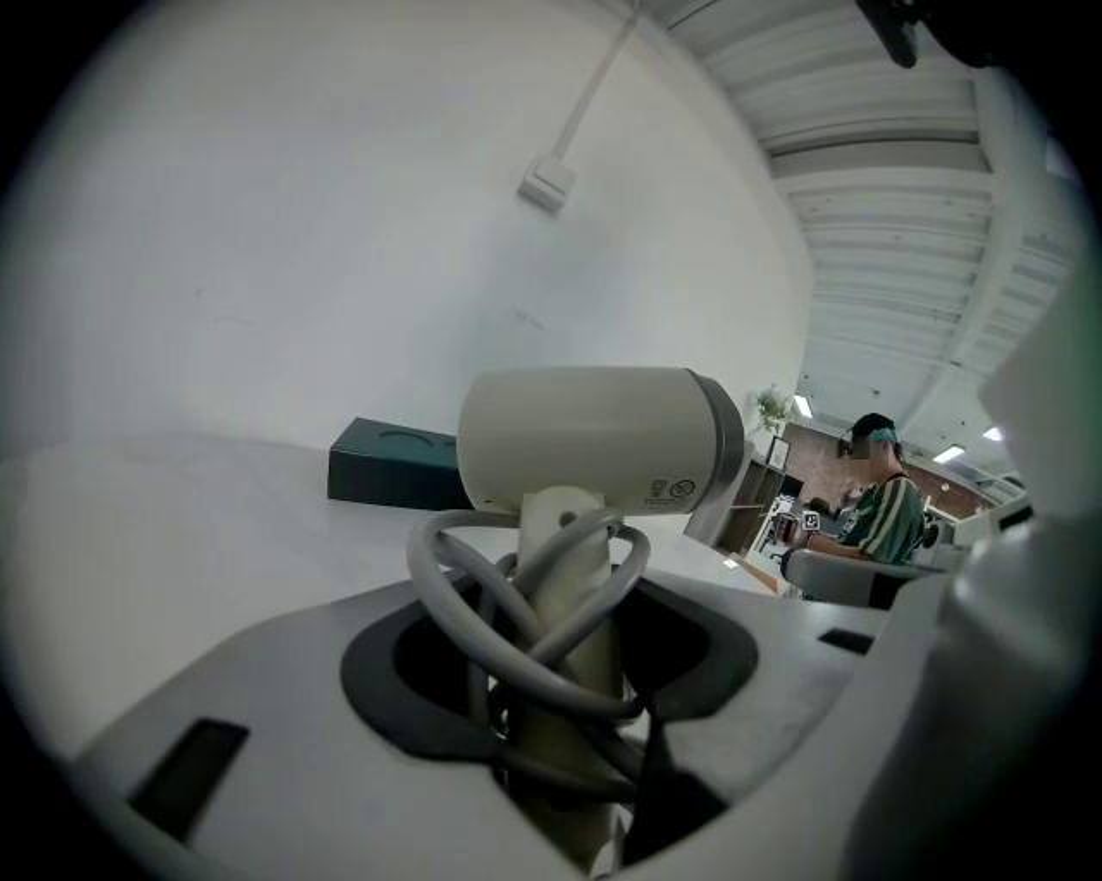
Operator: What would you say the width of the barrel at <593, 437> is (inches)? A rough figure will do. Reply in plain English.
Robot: Close to 2 in.
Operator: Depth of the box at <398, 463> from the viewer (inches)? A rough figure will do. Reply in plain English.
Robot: About 12 in from the camera.
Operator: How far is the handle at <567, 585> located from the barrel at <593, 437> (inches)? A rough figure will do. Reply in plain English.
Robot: My estimate is 2 in.
